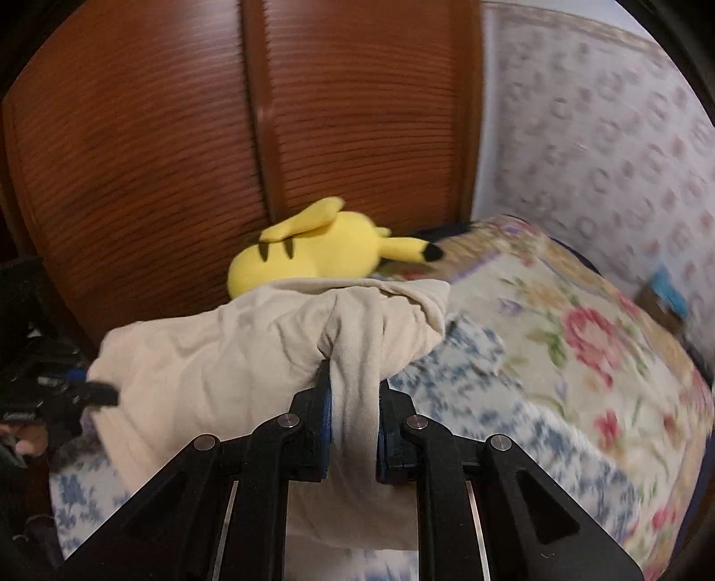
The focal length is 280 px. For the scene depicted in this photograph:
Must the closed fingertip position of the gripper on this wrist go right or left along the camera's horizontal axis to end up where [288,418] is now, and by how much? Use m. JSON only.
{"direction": "left", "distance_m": 0.019}

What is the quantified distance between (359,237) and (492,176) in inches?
64.28

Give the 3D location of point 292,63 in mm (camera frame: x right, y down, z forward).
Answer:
(-132, -539, 457)

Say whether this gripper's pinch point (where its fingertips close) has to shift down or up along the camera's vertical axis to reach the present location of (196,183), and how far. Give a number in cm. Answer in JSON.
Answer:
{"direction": "up", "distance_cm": 31.2}

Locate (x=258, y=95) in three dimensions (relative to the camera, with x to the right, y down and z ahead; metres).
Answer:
(-0.204, -0.451, 0.473)

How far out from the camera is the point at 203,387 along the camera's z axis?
0.124 metres

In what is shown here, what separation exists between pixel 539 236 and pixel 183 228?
123.1 centimetres

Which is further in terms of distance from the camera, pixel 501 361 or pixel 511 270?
pixel 511 270

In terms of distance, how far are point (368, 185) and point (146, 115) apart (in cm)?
64.6

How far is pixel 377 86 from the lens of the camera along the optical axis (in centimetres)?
59.0

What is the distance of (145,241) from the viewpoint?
55.3 cm

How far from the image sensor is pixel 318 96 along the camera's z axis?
542 mm

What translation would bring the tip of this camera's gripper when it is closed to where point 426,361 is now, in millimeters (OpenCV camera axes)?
(149, 91, 384)

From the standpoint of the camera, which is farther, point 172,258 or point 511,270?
point 511,270

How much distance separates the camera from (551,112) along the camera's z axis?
3.370 ft

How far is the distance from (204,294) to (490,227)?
1.038 meters

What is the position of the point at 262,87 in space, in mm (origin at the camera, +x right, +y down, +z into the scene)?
(-197, -468, 465)

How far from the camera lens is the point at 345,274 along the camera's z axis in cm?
61.0

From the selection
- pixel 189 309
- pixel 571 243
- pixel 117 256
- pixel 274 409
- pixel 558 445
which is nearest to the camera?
pixel 274 409

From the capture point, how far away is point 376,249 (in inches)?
24.82

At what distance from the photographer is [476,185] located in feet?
5.999

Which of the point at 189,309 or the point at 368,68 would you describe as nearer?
the point at 368,68

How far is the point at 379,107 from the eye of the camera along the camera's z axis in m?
0.635

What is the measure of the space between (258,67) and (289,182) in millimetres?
311

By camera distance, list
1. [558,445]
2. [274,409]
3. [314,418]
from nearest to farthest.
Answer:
[314,418] < [274,409] < [558,445]

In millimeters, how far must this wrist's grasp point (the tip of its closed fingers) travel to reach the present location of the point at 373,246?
521

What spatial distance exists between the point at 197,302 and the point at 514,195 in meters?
1.941
